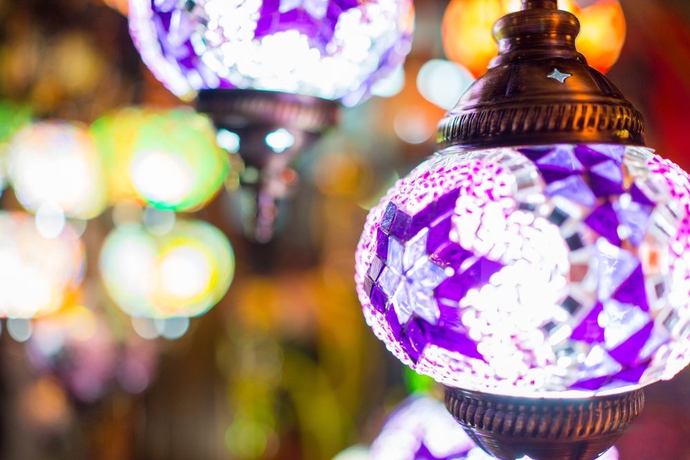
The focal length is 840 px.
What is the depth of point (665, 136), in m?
0.716
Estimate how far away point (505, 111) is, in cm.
35.6
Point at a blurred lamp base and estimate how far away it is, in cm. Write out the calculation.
Pixel: (267, 143)
Endpoints: (267, 92), (267, 241)
Apparent size = 241 - 92 = 149 px
Actual size ≈ 8.5 cm
Distance from the camera = focal length × actual size / apparent size = 840 × 8.5 / 149 = 47.9 cm
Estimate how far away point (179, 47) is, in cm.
43.2
